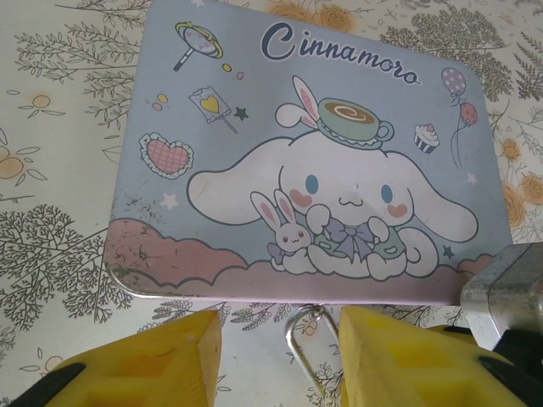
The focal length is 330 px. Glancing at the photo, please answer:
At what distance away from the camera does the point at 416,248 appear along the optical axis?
138mm

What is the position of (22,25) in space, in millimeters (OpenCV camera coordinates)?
(-150, -106, 196)

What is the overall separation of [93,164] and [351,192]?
0.466 feet

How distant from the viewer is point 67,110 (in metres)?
0.188

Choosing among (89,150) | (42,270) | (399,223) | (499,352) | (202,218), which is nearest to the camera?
(499,352)

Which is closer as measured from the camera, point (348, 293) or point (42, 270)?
point (348, 293)

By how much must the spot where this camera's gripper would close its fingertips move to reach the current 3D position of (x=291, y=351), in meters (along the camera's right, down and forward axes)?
(0.008, 0.048, 0.091)

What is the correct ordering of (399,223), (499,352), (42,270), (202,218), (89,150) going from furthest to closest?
(89,150), (42,270), (399,223), (202,218), (499,352)

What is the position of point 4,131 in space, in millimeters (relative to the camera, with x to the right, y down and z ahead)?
(-145, -39, 176)

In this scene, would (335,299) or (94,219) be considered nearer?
(335,299)

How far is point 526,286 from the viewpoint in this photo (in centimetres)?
9.1

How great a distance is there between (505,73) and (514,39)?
0.054 meters

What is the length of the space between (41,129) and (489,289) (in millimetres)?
222

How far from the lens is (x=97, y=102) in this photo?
0.195m

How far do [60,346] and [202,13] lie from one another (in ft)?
0.547

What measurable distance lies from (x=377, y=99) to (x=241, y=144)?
0.235ft

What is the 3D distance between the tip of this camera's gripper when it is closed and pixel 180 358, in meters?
0.035

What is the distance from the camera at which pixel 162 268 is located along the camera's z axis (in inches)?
4.32

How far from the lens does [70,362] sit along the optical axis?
0.216 feet

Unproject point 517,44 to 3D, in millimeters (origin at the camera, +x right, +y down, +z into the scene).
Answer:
(248, -163, 334)

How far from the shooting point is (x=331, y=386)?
0.606 feet

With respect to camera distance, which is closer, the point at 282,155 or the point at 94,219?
the point at 282,155

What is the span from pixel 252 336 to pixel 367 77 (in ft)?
0.481

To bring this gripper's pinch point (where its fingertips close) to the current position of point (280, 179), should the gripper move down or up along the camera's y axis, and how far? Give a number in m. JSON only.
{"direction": "up", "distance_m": 0.044}

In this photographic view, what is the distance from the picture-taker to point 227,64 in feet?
0.454

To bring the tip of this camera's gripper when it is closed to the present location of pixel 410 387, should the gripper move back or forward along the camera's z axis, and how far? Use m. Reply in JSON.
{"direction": "back", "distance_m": 0.038}

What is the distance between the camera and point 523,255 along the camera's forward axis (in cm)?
10.9
